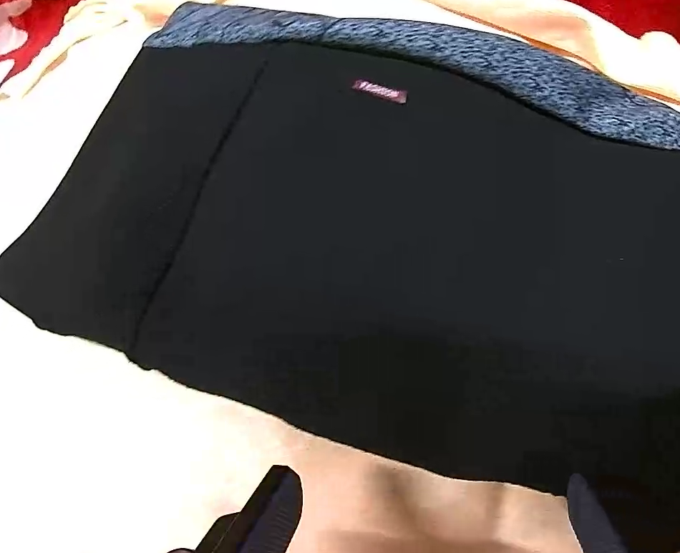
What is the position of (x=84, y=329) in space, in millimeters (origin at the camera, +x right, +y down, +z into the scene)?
(-113, 17, 171)

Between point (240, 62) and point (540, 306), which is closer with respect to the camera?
point (540, 306)

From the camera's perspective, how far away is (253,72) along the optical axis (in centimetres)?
19.5

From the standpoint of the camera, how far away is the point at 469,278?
16.0cm

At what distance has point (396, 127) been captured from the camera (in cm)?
18.5

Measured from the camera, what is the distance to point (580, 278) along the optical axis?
155 millimetres

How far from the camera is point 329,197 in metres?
0.177

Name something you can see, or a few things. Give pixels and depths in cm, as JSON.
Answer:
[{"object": "black pants", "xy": [467, 266], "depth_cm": 16.2}, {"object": "grey-blue heathered waistband", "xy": [574, 87], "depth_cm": 17.5}, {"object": "cream cloth", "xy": [72, 438], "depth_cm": 17.5}]

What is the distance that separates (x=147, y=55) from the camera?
217 millimetres

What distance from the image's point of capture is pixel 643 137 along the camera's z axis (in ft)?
0.558

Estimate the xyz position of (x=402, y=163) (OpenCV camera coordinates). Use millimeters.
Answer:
(24, -47, 180)

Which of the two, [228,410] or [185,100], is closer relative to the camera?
[228,410]

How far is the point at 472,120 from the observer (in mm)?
183

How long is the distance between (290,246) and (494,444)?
10.5 centimetres

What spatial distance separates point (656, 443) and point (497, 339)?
0.248 feet

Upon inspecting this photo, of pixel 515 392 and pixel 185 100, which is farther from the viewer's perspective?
pixel 185 100

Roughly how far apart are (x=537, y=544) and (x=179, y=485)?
0.153m

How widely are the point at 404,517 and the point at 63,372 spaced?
173 mm
